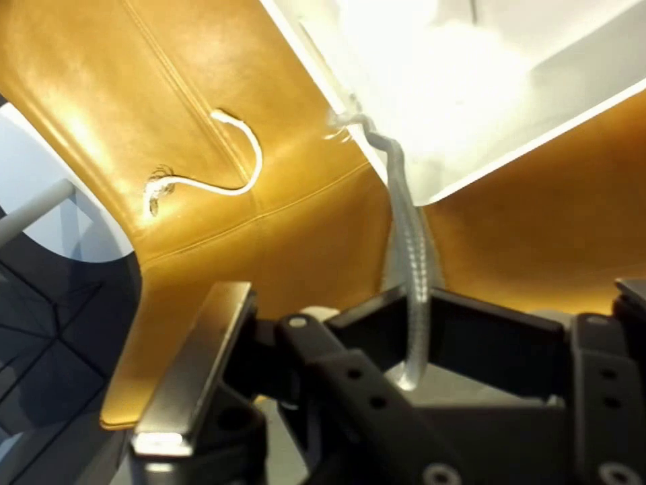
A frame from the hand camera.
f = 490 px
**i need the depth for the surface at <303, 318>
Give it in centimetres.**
about 12.4cm

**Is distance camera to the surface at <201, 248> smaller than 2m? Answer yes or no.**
yes

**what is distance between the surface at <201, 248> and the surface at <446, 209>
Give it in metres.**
about 0.349m

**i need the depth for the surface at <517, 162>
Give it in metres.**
about 0.505m

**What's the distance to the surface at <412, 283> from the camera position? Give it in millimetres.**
about 145mm

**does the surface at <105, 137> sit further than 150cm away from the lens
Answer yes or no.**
no

